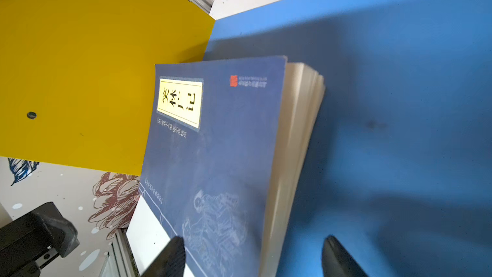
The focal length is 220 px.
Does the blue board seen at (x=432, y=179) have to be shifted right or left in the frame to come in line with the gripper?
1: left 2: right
1
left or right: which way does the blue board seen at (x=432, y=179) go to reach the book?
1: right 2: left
2
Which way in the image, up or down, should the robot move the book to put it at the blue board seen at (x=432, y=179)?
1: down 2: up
1
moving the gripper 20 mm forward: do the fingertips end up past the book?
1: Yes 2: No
2
